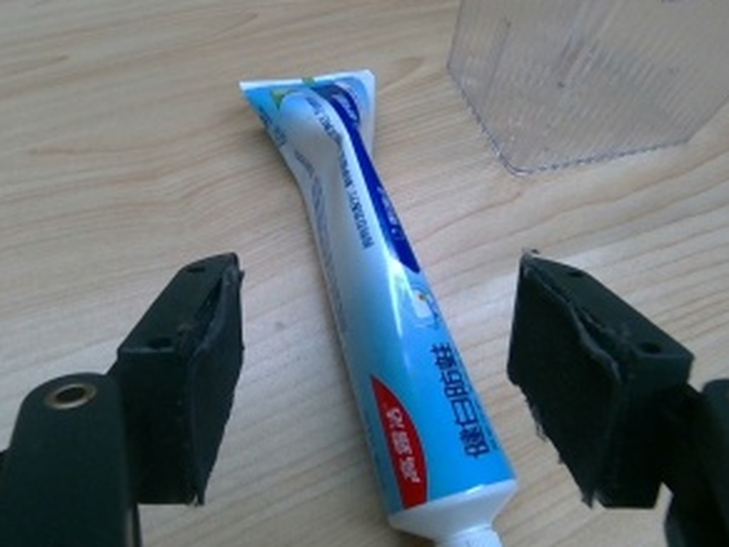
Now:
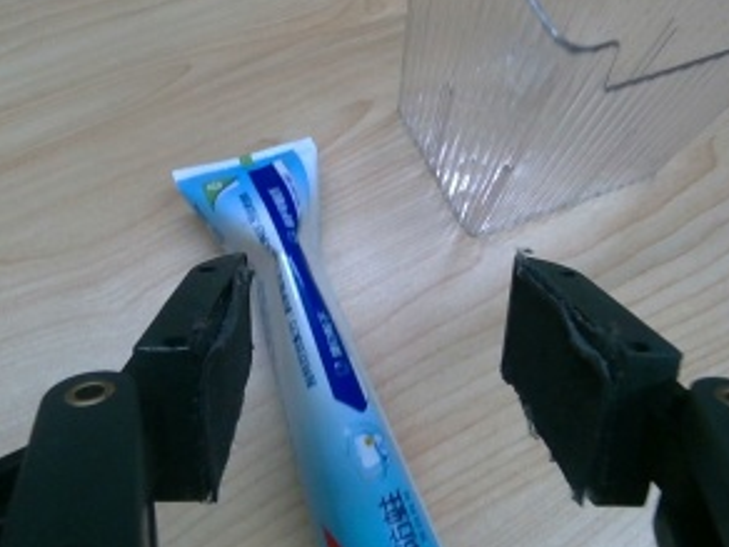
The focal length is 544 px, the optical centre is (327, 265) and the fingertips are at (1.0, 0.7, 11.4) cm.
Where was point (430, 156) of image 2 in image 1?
[477, 105]
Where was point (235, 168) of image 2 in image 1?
[298, 85]
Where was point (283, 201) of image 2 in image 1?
[347, 102]
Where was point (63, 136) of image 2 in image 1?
[135, 56]
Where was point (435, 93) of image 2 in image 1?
[484, 53]
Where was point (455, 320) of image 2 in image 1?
[496, 242]
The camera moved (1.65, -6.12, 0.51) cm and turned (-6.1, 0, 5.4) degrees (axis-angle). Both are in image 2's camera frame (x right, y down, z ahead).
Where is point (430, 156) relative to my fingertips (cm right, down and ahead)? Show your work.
Same point in image 1: (477, 105)
Lens distortion: small
Corrected for the turn = (477, 105) rotated by (6.1, 0, -5.4) degrees = (464, 26)
Disparity in y = 26 − 156 = -130 px
Pixels from centre = 26 − 265 = -239 px
Depth = (focal length × move down − pixels from centre × move ahead) / disparity = (544 × (-6.12) − (-239) × 0.51) / (-130) = (-3329.28 − (-121.89)) / (-130) = -3207.39 / (-130) = 24.7 cm
Right of the camera = (x − centre x) × depth / focal length = (430 − 327) × 24.7 / 544 = 4.7 cm
Down from the camera = (y − centre y) × depth / focal length = (156 − 265) × 24.7 / 544 = -4.9 cm
From the fingertips = (right, down, depth) − fingertips = (4.7, -4.9, 24.7) − (1.0, 0.7, 11.4) = (3.7, -5.6, 13.3) cm
Between the fingers? no
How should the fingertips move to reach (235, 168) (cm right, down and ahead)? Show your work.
Same point in image 1: (298, 85)
Lens distortion: small
Corrected for the turn = (298, 85) rotated by (6.1, 0, -5.4) degrees = (276, 22)
Disparity in y = 22 − 168 = -146 px
Pixels from centre = 22 − 265 = -243 px
Depth = (focal length × move down − pixels from centre × move ahead) / disparity = (544 × (-6.12) − (-243) × 0.51) / (-146) = (-3329.28 − (-123.93)) / (-146) = -3205.35 / (-146) = 22.0 cm
Right of the camera = (x − centre x) × depth / focal length = (235 − 327) × 22.0 / 544 = -3.7 cm
Down from the camera = (y − centre y) × depth / focal length = (168 − 265) × 22.0 / 544 = -3.9 cm
From the fingertips = (right, down, depth) − fingertips = (-3.7, -3.9, 22.0) − (1.0, 0.7, 11.4) = (-4.7, -4.6, 10.6) cm
Between the fingers? no
